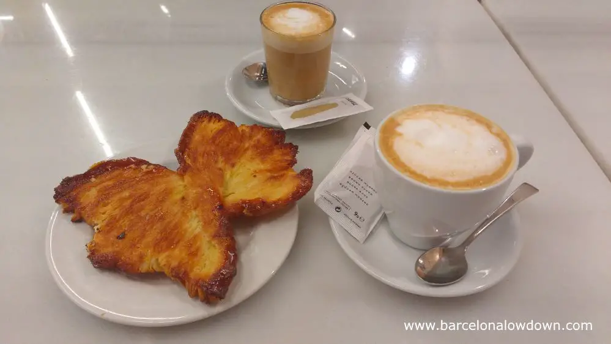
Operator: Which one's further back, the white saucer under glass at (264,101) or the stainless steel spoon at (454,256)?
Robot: the white saucer under glass
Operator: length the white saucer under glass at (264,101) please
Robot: 0.142 m
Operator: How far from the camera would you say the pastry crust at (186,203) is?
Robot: 0.383 m
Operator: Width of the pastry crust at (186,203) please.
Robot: 0.168 m
